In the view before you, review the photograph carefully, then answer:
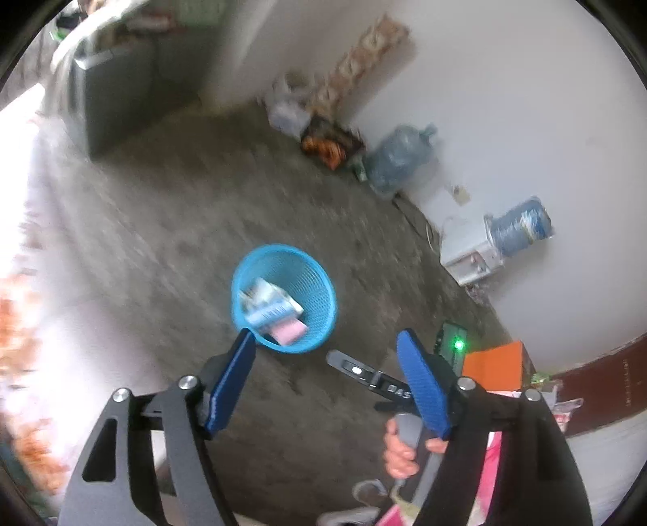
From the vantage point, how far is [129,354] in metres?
0.48

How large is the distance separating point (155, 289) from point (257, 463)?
580mm

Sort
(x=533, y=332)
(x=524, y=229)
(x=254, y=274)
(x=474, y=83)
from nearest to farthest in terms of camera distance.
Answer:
(x=254, y=274), (x=474, y=83), (x=524, y=229), (x=533, y=332)

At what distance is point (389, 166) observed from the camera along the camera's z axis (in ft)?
3.82

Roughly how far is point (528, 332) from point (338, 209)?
206.4 cm

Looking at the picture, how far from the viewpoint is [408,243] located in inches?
50.91

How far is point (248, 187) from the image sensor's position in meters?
0.87

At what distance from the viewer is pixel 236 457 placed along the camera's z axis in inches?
20.56

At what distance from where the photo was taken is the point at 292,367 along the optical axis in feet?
2.37

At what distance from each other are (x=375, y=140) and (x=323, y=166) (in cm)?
43.1

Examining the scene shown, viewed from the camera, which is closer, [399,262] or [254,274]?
[254,274]

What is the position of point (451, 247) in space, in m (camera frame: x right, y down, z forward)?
(0.806, -0.152, 1.416)

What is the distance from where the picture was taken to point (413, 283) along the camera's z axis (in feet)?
3.92

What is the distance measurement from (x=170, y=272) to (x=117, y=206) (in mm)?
307

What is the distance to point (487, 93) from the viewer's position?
809 millimetres

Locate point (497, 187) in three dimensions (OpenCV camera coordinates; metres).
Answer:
(1.027, -0.499, 1.137)

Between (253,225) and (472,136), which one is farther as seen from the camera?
(472,136)

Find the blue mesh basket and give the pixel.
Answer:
(322, 300)

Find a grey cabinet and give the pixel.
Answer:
(117, 97)
